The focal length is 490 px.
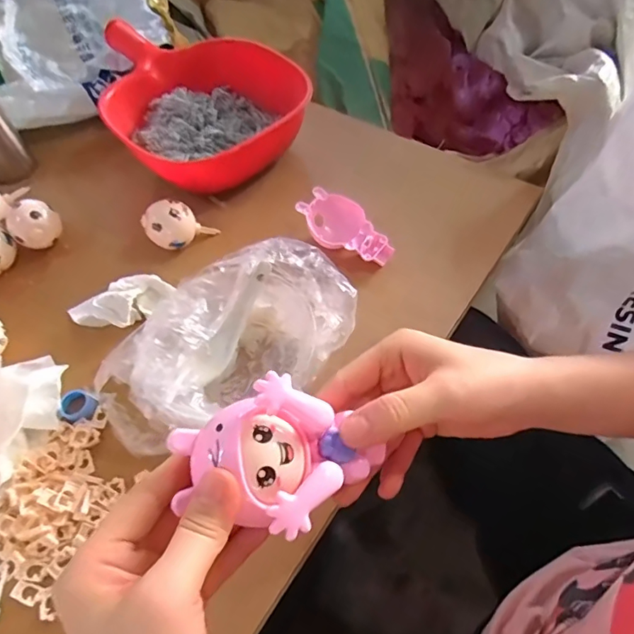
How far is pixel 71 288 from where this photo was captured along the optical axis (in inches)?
20.00

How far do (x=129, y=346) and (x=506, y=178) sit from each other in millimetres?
439

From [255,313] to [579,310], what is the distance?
0.451 metres

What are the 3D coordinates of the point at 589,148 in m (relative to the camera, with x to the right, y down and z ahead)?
(0.305, -0.187, 0.537)

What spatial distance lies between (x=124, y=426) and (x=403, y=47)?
0.784 meters

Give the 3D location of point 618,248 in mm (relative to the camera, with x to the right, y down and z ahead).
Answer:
(289, -64, 452)

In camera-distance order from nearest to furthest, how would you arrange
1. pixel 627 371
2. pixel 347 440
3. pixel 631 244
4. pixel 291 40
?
pixel 347 440
pixel 627 371
pixel 631 244
pixel 291 40

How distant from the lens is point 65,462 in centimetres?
39.9

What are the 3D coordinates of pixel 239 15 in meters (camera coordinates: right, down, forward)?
(-0.119, -0.467, 0.797)

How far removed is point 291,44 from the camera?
0.738 m

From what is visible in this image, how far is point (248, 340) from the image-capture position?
1.485ft

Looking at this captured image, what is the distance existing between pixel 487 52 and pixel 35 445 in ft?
2.328

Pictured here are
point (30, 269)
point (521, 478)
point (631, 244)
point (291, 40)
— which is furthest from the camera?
point (291, 40)

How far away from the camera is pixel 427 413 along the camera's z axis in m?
0.230

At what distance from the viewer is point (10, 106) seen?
0.612 m

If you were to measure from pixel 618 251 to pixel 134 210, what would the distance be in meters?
0.504

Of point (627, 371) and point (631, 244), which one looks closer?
point (627, 371)

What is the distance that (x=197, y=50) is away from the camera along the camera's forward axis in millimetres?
614

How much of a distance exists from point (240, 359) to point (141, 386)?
0.089 metres

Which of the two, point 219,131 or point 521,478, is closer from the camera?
point 521,478

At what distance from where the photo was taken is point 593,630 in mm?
225

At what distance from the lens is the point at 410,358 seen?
261 millimetres

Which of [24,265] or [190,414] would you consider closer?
[190,414]
